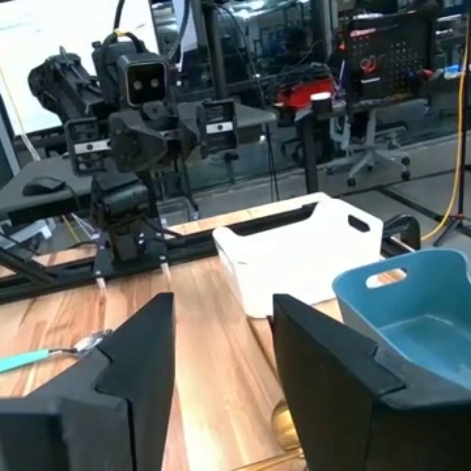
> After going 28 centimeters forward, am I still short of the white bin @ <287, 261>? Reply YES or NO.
YES
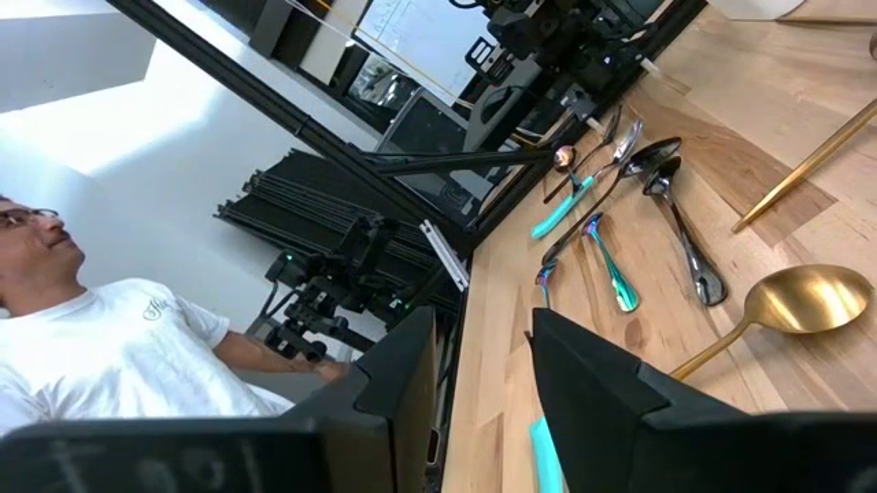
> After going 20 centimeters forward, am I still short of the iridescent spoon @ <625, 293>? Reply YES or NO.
YES
